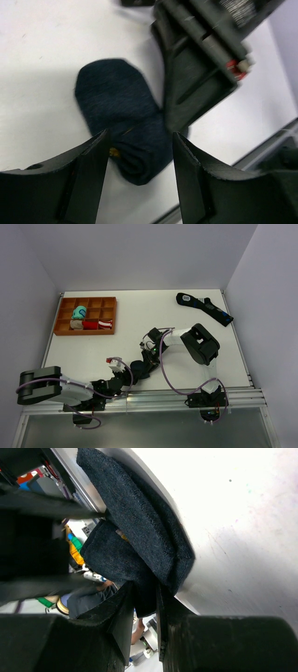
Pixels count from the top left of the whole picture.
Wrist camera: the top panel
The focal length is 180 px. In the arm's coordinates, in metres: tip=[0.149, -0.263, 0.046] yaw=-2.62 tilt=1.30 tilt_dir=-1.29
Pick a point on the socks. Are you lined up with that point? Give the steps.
Socks: at (126, 126)
Where the gripper would land, going straight down: (134, 136)
Error right in the picture ≈ -0.003 m
Error up in the picture ≈ 0.011 m
Picture right, in the arm's axes = (cos(yaw), sin(yaw)) = (cos(-2.62), sin(-2.62)) = (-0.867, -0.498)
Picture up, in the arm's axes = (-sin(yaw), cos(yaw)) = (0.498, -0.867)
Move = error right × picture right + error up × picture up = -0.003 × (-0.867, -0.498) + 0.011 × (0.498, -0.867) = (0.008, -0.008) m
Target = tip + move = (0.149, -0.263) + (0.008, -0.008) = (0.157, -0.271) m
Length of the move = √(0.008² + (-0.008)²) = 0.011 m
Lined up (within 0.02 m)? 0.011 < 0.02, so yes
